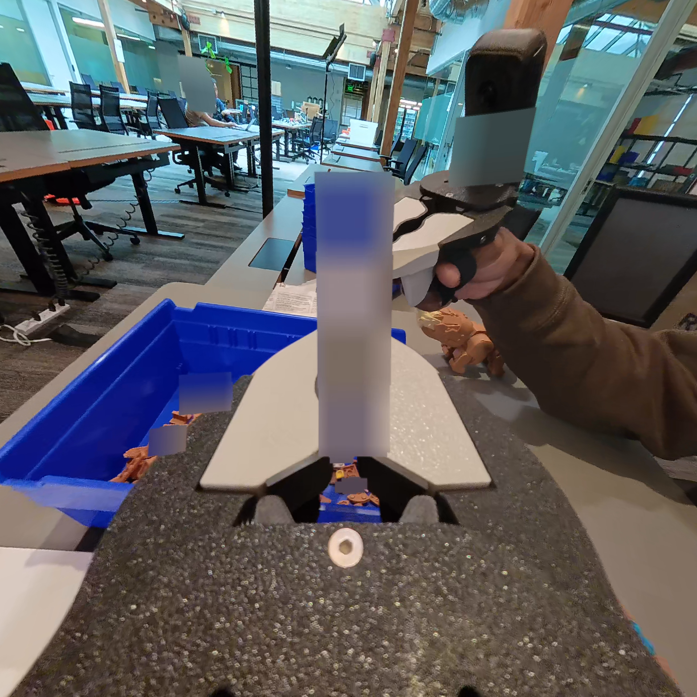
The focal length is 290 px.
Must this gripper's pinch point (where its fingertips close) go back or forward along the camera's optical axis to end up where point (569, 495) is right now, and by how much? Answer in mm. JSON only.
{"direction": "forward", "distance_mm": 178}

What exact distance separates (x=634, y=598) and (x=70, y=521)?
48.3cm

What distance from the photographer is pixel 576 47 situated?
128.11 inches

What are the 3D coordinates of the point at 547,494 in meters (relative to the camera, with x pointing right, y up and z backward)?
(0.042, -0.031, -0.062)

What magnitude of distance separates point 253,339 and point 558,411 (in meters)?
0.393

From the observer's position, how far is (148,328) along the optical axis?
0.302 metres

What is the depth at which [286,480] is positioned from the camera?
0.066 m

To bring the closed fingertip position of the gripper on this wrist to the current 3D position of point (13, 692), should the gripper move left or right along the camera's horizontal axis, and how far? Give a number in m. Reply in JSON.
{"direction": "left", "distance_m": 0.045}

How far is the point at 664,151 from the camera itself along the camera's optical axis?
3977 mm

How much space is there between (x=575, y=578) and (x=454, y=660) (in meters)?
0.027

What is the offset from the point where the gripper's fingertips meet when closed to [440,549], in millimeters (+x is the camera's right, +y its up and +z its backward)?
(16, -43, 95)

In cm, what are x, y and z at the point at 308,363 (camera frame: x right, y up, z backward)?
(-1.4, -0.5, -10.1)

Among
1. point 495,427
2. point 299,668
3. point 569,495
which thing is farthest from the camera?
point 569,495

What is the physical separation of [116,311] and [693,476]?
2376mm

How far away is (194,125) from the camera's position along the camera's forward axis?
406.9cm

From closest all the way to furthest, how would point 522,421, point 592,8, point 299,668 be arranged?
1. point 299,668
2. point 522,421
3. point 592,8

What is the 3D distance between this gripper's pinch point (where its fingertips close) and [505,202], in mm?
171

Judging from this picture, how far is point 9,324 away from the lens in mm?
1584

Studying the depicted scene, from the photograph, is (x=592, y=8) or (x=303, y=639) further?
(x=592, y=8)

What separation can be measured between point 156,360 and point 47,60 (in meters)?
7.888

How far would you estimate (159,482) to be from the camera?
0.064 metres

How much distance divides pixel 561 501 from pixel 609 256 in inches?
37.79

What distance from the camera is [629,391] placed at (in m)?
0.322

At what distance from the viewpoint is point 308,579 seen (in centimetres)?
4.6

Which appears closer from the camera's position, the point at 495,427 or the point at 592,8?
the point at 495,427

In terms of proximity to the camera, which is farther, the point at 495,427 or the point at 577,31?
the point at 577,31

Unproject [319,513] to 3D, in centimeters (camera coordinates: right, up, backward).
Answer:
(-1.8, -10.3, -18.3)
